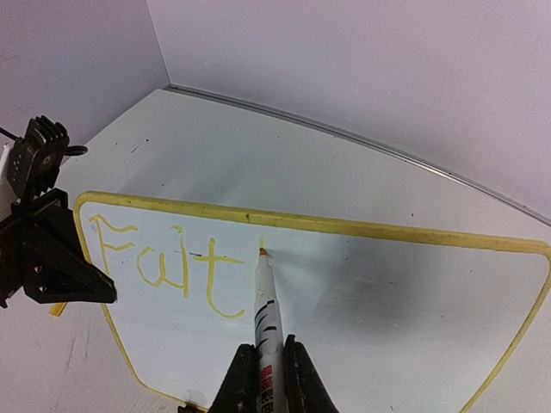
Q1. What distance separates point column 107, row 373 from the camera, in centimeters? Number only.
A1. 27.7

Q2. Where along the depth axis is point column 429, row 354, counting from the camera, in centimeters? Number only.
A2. 15.0

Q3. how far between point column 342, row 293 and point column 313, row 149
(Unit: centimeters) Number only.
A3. 36.5

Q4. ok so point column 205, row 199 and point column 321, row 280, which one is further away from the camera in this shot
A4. point column 205, row 199

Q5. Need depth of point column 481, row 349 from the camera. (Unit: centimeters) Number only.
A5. 14.0

